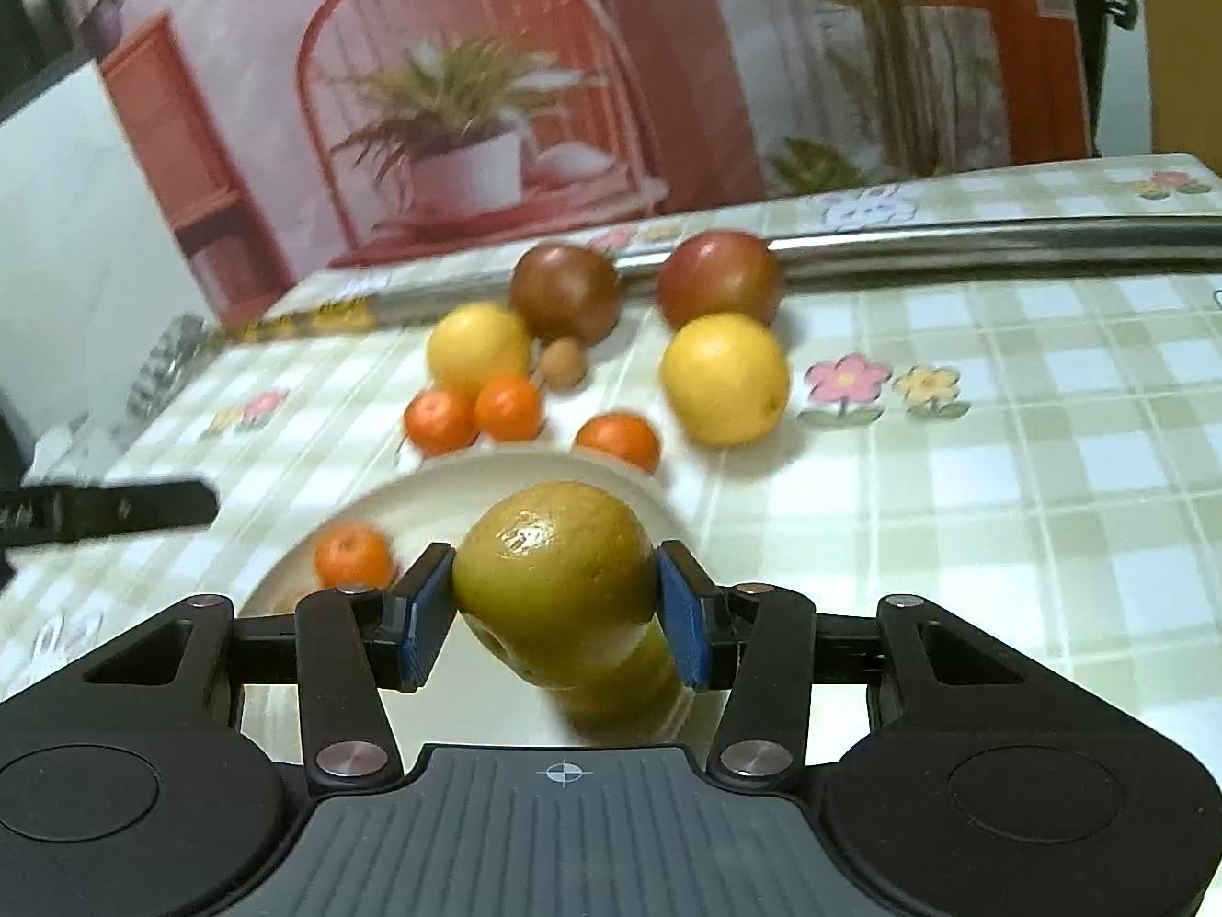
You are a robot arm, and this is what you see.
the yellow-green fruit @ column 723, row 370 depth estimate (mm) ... 278
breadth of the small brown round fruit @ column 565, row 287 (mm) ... 65
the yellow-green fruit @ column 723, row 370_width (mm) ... 54
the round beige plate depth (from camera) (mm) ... 229
